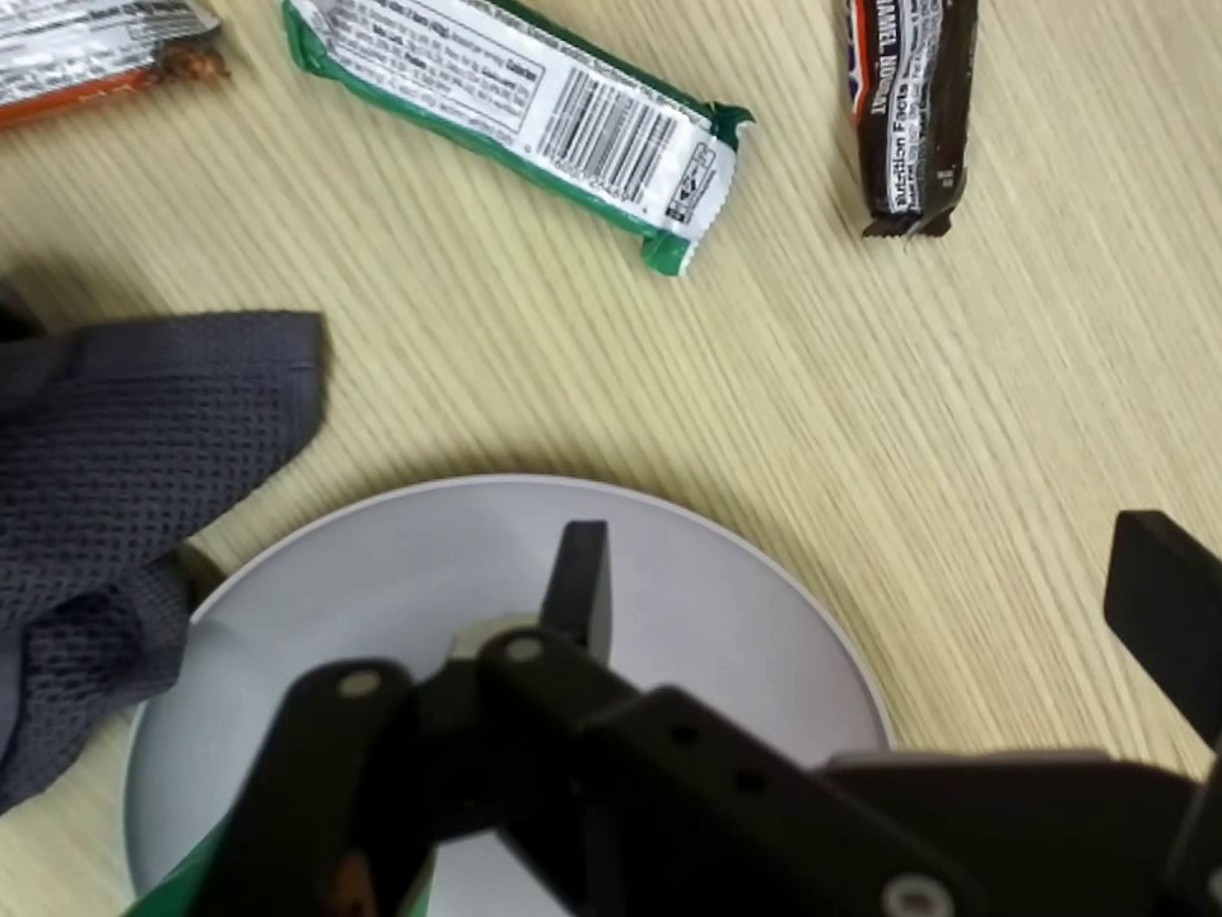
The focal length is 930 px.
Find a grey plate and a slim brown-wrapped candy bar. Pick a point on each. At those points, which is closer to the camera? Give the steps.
Grey plate: pixel (425, 562), depth: about 30.1 cm
Slim brown-wrapped candy bar: pixel (912, 49), depth: about 25.7 cm
Comparison: 25.7 < 30.1
Answer: slim brown-wrapped candy bar
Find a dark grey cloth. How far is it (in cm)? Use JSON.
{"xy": [63, 447], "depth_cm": 26.7}
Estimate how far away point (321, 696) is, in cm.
10.6
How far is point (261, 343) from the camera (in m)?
0.28
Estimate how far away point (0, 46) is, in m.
0.23
